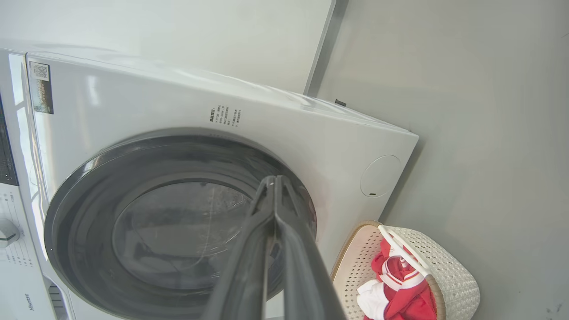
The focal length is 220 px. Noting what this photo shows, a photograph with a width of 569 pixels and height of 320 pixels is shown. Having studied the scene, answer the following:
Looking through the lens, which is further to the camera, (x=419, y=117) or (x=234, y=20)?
(x=234, y=20)

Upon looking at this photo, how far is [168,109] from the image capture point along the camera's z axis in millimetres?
338

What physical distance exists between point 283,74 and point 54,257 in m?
0.90

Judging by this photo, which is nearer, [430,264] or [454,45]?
[430,264]

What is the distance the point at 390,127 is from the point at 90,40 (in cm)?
99.0

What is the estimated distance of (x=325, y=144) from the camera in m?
0.44

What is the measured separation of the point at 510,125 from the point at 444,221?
211mm

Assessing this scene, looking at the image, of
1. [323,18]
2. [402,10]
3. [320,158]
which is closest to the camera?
[320,158]

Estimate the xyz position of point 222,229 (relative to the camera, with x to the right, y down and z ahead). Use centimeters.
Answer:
(-14.4, 12.0, 51.1)

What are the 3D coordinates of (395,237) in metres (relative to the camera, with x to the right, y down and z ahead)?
(0.205, 0.112, 0.406)

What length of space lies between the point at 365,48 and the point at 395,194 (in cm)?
54.3

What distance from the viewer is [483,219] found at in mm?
388

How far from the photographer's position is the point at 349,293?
0.56 meters

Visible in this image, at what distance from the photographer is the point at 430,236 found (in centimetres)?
47.5

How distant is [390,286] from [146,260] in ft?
1.69

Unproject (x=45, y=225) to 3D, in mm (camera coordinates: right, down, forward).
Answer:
(-378, 76, 331)

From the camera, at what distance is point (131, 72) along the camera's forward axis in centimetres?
30.8

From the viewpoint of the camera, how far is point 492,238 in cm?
37.1

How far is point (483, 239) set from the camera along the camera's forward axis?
384 millimetres

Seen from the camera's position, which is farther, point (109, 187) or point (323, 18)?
point (323, 18)

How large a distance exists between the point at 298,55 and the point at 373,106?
419mm

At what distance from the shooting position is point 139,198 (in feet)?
1.29

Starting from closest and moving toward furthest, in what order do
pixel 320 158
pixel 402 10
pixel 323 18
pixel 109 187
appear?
pixel 109 187
pixel 320 158
pixel 402 10
pixel 323 18
